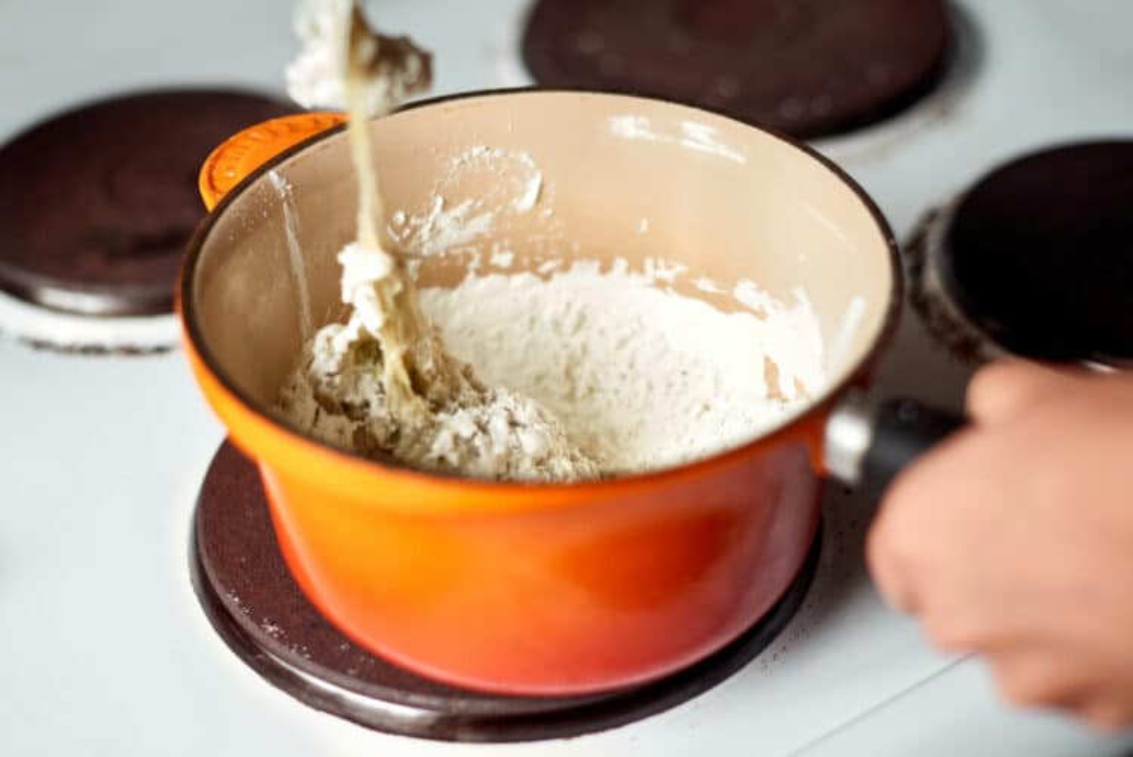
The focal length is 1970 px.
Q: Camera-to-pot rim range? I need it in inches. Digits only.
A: 19.3
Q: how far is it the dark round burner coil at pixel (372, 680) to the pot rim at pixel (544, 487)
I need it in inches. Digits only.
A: 4.6
